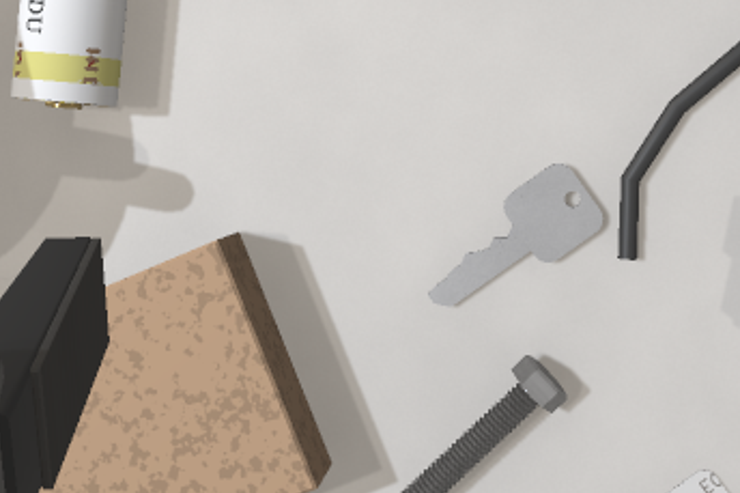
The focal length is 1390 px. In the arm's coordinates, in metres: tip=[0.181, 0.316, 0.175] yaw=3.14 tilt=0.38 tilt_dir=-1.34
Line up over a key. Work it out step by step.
Key: pixel (530, 231)
Where the gripper would land: (510, 200)
Error right in the picture ≈ 0.004 m
Error up in the picture ≈ -0.008 m
Picture right, in the arm's axes = (cos(yaw), sin(yaw)) = (cos(3.14), sin(3.14)) = (-1.000, 0.002)
Picture up, in the arm's axes = (-sin(yaw), cos(yaw)) = (-0.002, -1.000)
Move = error right * picture right + error up * picture up = 0.004 * (-1.000, 0.002) + (-0.008) * (-0.002, -1.000) = (-0.004, 0.008) m
Goal = tip + move = (0.181, 0.316) + (-0.004, 0.008) = (0.177, 0.324) m
Distance to move = sqrt((-0.004)^2 + 0.008^2) = 0.009 m
Lined up already (within 0.02 m)? 0.009 < 0.02, so yes
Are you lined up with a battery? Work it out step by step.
Battery: pixel (74, 3)
Where the gripper would land: (510, 200)
Error right in the picture ≈ -0.104 m
Error up in the picture ≈ 0.049 m
Picture right, in the arm's axes = (cos(yaw), sin(yaw)) = (cos(3.14), sin(3.14)) = (-1.000, 0.002)
Picture up, in the arm's axes = (-sin(yaw), cos(yaw)) = (-0.002, -1.000)
Move = error right * picture right + error up * picture up = -0.104 * (-1.000, 0.002) + 0.049 * (-0.002, -1.000) = (0.104, -0.049) m
Goal = tip + move = (0.181, 0.316) + (0.104, -0.049) = (0.285, 0.267) m
Distance to move = sqrt(0.104^2 + (-0.049)^2) = 0.115 m
Lined up (within 0.02 m)? 0.115 >= 0.02, so no
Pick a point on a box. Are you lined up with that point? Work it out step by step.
Box: pixel (183, 412)
Where the gripper would land: (510, 200)
Error right in the picture ≈ -0.077 m
Error up in the picture ≈ -0.048 m
Picture right, in the arm's axes = (cos(yaw), sin(yaw)) = (cos(3.14), sin(3.14)) = (-1.000, 0.002)
Picture up, in the arm's axes = (-sin(yaw), cos(yaw)) = (-0.002, -1.000)
Move = error right * picture right + error up * picture up = -0.077 * (-1.000, 0.002) + (-0.048) * (-0.002, -1.000) = (0.077, 0.048) m
Goal = tip + move = (0.181, 0.316) + (0.077, 0.048) = (0.258, 0.364) m
Distance to move = sqrt(0.077^2 + 0.048^2) = 0.091 m
Lined up (within 0.02 m)? 0.091 >= 0.02, so no
